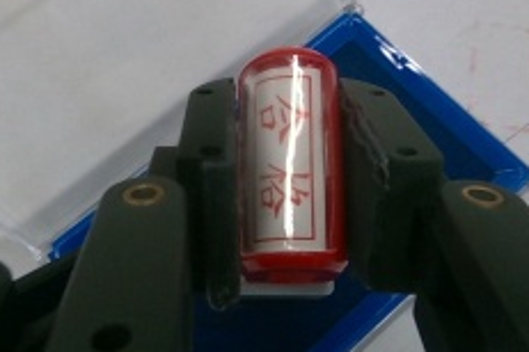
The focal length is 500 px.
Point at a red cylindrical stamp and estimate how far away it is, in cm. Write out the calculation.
Location: (289, 170)
Edge pixels: (287, 48), (294, 286)
Apparent size = sqrt((294 - 287)^2 + (286 - 48)^2) = 238 px
True size: about 4.9 cm
Depth = focal length * true size / apparent size = 500 * 4.9 / 238 = 10.3 cm
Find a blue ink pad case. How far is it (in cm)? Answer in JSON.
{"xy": [454, 140], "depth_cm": 16.0}
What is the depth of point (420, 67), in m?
0.168
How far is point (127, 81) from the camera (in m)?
0.189
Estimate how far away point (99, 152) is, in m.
0.181
